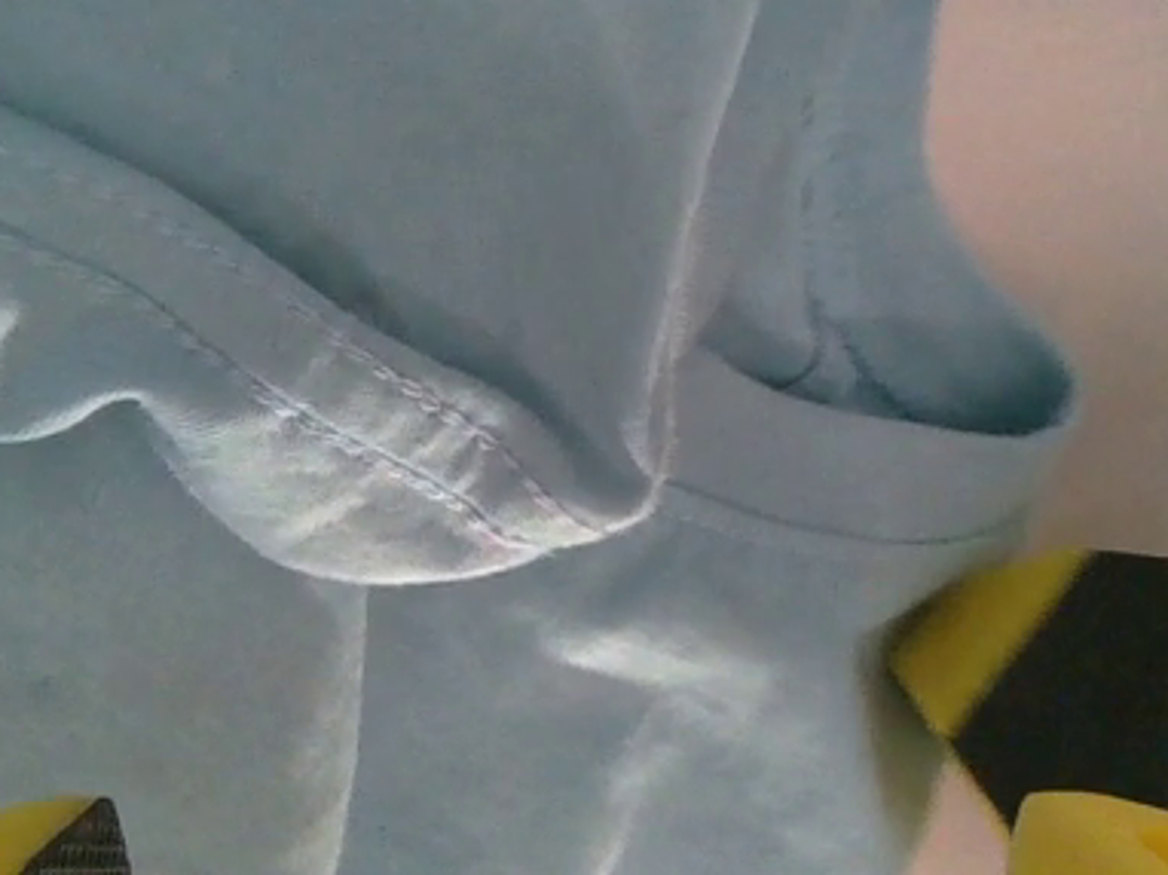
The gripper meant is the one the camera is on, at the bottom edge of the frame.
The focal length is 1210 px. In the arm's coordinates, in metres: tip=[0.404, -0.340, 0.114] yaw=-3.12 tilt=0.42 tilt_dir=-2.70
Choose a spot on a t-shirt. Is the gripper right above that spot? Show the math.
T-shirt: at (240, 289)
Spot straight below the gripper: (332, 496)
Gap right in the picture ≈ -0.017 m
Gap up in the picture ≈ 0.040 m
Picture right, in the arm's axes = (cos(yaw), sin(yaw)) = (cos(-3.12), sin(-3.12)) = (-1.000, -0.022)
Picture up, in the arm's axes = (-sin(yaw), cos(yaw)) = (0.022, -1.000)
Move = gap right · picture right + gap up · picture up = -0.017 · (-1.000, -0.022) + 0.040 · (0.022, -1.000) = (0.018, -0.040) m
Target = tip + move = (0.404, -0.340) + (0.018, -0.040) = (0.422, -0.380) m
Distance to move = √(0.018² + (-0.040)²) = 0.044 m
Lined up (within 0.02 m)? 0.044 ≥ 0.02, so no
